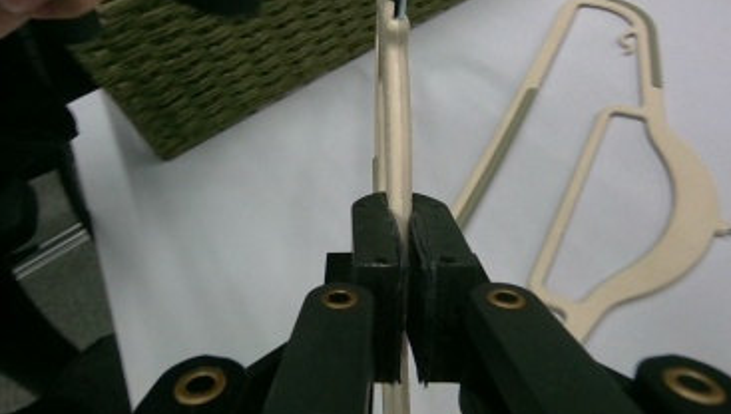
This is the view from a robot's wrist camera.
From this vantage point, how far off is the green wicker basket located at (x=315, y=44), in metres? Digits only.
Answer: 0.354
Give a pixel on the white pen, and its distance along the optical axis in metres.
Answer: Not visible.
